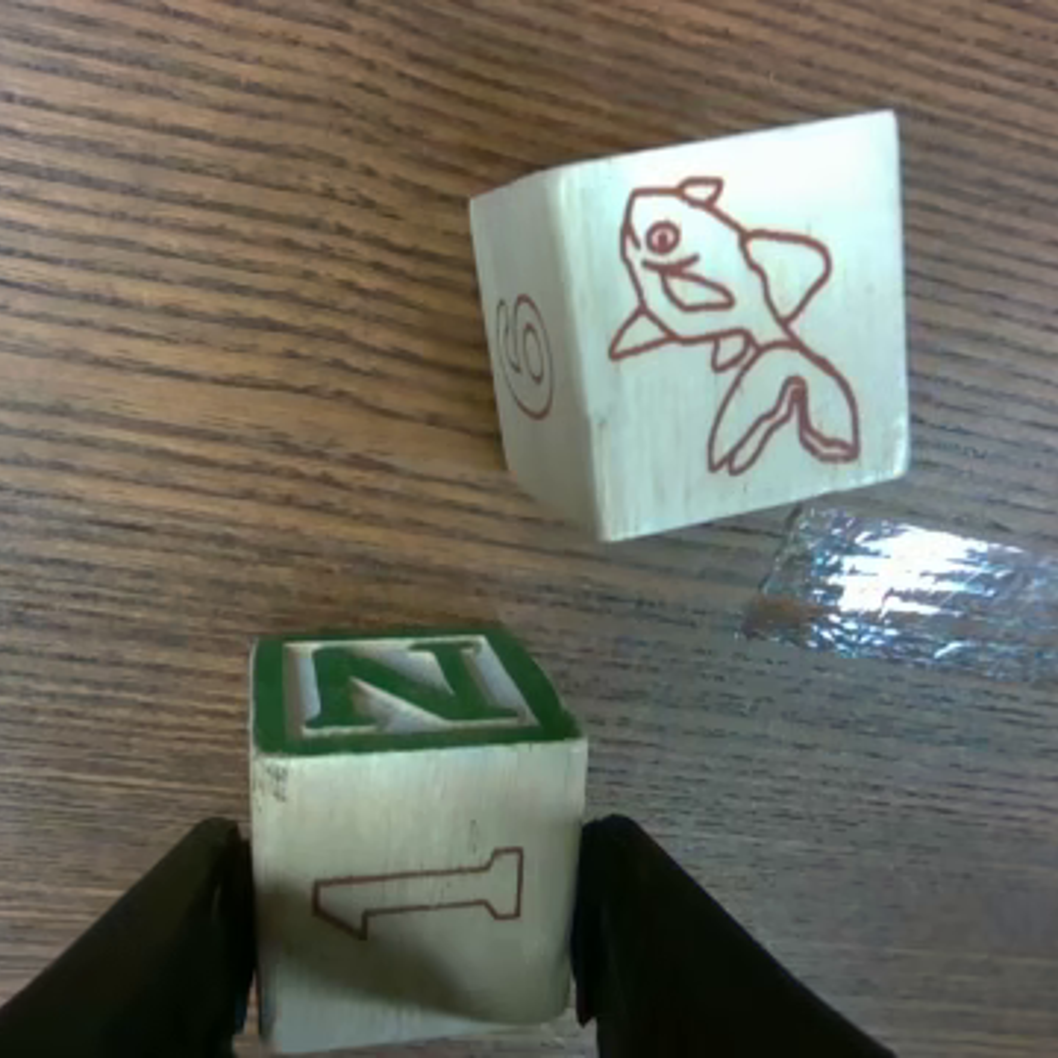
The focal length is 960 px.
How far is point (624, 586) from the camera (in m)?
0.115
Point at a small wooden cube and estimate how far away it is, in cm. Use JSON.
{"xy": [689, 265], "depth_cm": 7.5}
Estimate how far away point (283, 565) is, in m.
0.107
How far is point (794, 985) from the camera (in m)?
0.062
